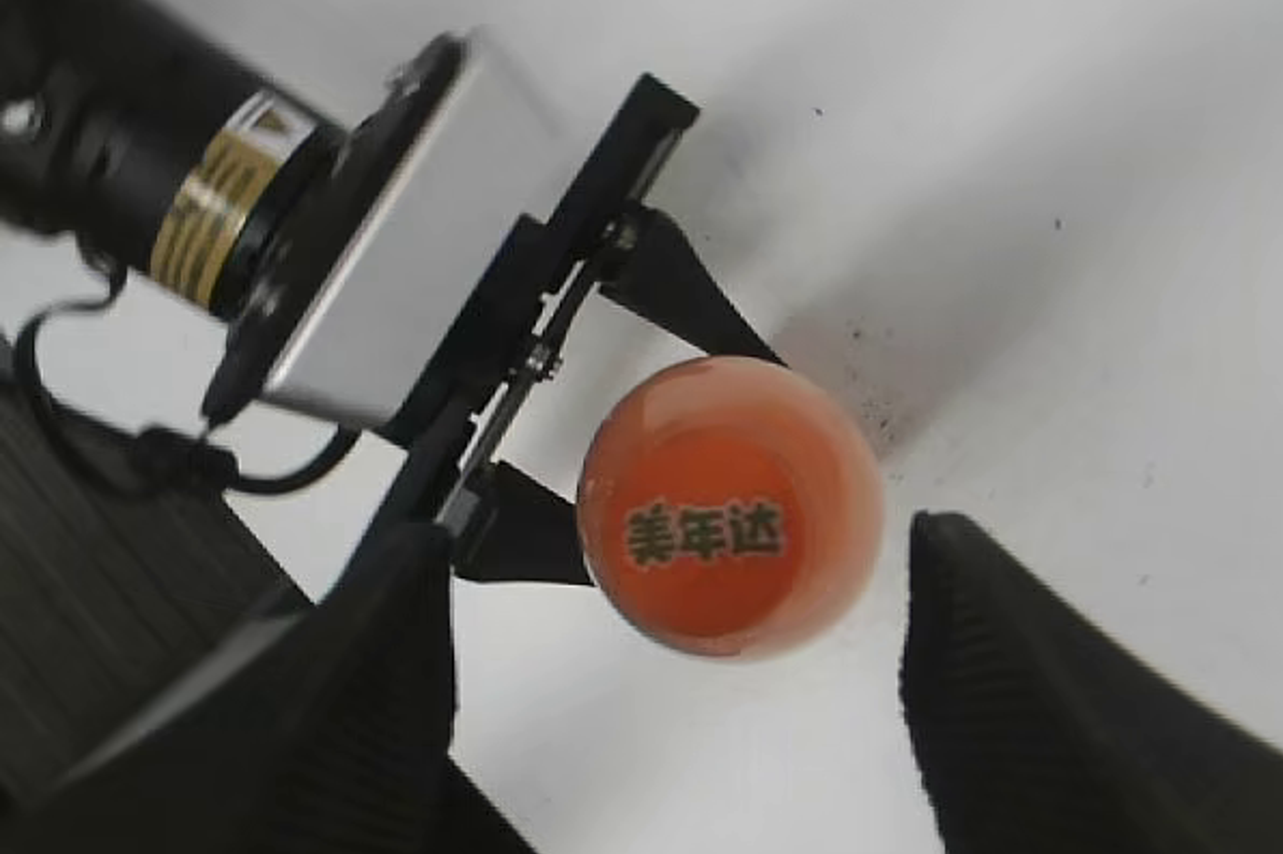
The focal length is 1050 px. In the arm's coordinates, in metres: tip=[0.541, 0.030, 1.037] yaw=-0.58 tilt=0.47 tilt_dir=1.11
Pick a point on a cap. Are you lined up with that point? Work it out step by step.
Cap: at (730, 508)
Where the gripper would land: (691, 567)
Offset right in the picture ≈ 0.005 m
Offset up in the picture ≈ 0.008 m
Picture right, in the arm's axes = (cos(yaw), sin(yaw)) = (cos(-0.58), sin(-0.58)) = (0.836, -0.548)
Picture up, in the arm's axes = (-sin(yaw), cos(yaw)) = (0.548, 0.836)
Move = offset right · picture right + offset up · picture up = 0.005 · (0.836, -0.548) + 0.008 · (0.548, 0.836) = (0.009, 0.004) m
Target = tip + move = (0.541, 0.030) + (0.009, 0.004) = (0.550, 0.034) m
Length of the move = √(0.009² + 0.004²) = 0.010 m
Lined up (within 0.02 m)? 0.010 < 0.02, so yes
